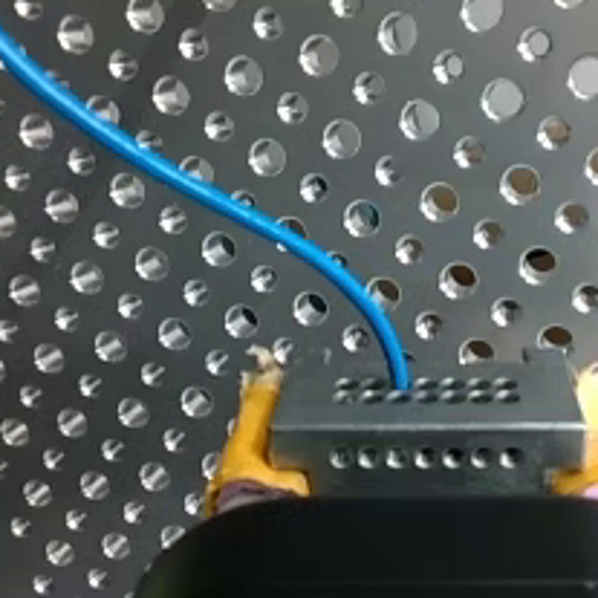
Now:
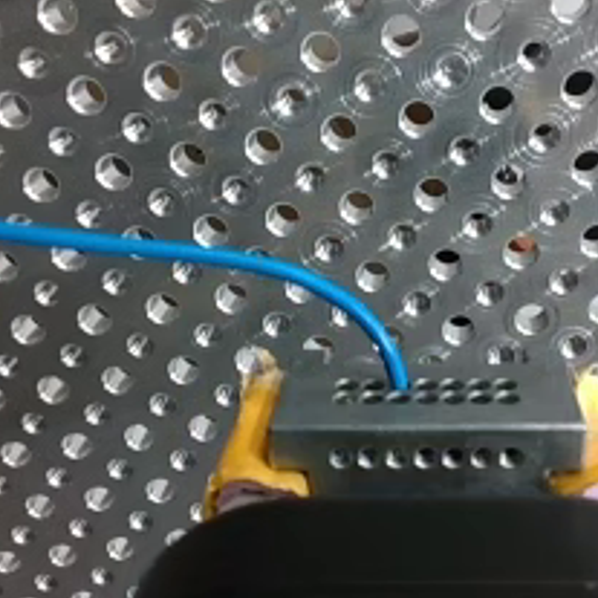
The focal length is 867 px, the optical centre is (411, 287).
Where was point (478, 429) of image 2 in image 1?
moved
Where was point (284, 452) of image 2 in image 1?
moved
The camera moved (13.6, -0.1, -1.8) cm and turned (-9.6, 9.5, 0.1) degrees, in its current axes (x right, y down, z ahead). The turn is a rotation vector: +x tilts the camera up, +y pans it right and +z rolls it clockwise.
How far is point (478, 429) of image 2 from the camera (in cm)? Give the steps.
Same point in image 1: it moved, so can't triangulate
Depth ≈ 11.0 cm
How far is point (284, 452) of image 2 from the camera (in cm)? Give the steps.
Same point in image 1: it moved, so can't triangulate
Depth ≈ 11.2 cm
